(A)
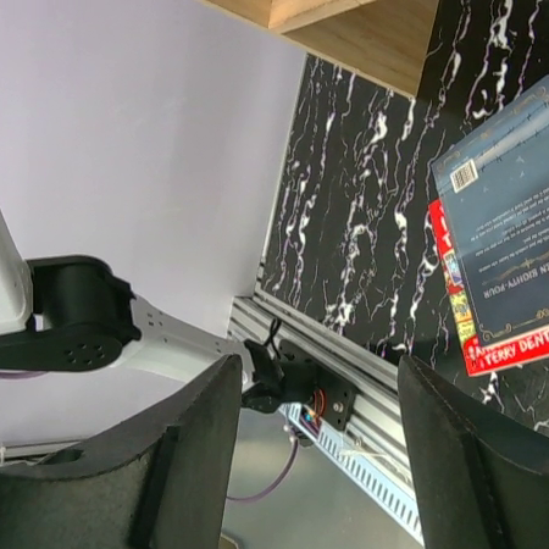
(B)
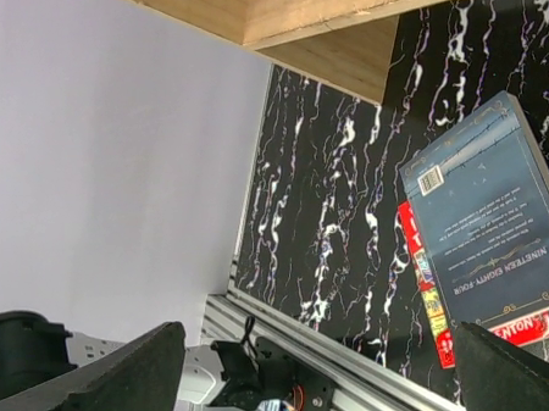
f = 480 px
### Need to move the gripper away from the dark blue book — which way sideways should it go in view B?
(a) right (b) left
b

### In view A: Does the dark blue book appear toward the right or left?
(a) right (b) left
a

